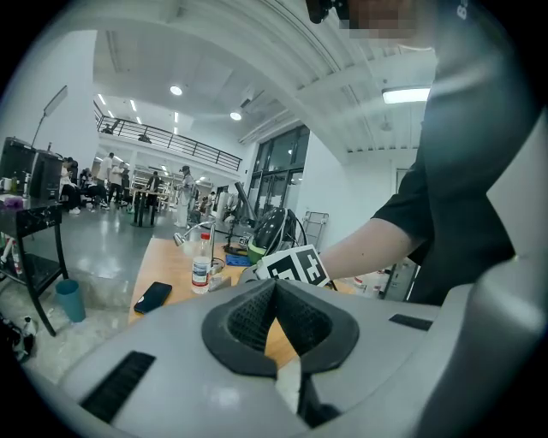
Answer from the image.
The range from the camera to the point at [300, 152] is 3.95 meters.
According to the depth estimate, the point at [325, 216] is 2.97 meters from the camera.
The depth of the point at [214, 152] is 5.12 meters.
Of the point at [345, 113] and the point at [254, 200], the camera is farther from the point at [254, 200].
